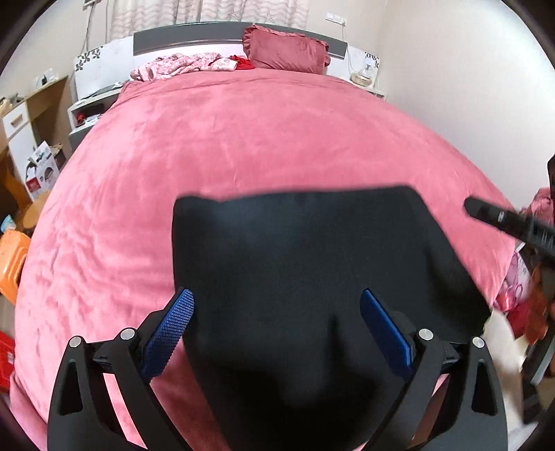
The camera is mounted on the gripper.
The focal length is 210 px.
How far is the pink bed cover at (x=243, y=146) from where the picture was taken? 352 mm
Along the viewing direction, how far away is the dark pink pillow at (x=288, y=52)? 1212 mm
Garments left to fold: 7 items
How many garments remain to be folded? There are 7 items left to fold.
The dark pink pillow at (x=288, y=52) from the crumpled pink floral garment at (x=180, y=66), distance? 823 mm
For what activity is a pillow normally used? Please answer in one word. Sleeping
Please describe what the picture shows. The picture shows a dark piece of fabric in front of black grippers with blue pads, above a bed with a pink cover, with a pillow and a crumpled cloth near the headboard.
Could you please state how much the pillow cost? The price of the pillow cannot be determined from the photo.
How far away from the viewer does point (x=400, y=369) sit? 60 mm
